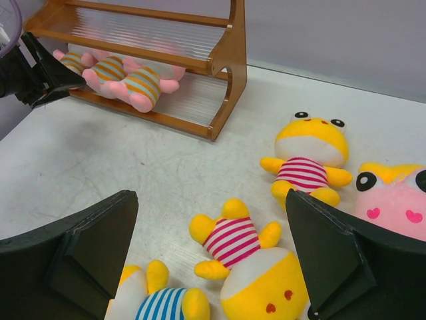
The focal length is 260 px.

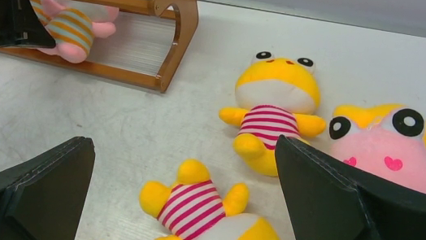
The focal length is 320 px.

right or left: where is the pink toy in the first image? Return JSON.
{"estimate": "right"}

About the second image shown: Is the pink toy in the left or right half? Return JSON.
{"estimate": "right"}

